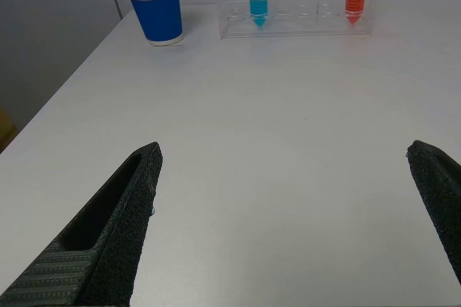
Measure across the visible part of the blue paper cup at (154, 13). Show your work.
True span ≈ 6.2 cm
Edges: (137, 15), (180, 11)
Span in the image = √((180 - 137)² + (15 - 11)²) = 43 px
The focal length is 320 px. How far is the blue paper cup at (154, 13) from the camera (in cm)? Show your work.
Distance = focal length · true span / span in the image = 320 · 6.2 / 43 = 46.1 cm
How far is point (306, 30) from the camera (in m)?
0.51
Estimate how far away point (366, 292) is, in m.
0.21
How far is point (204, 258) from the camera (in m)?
0.23
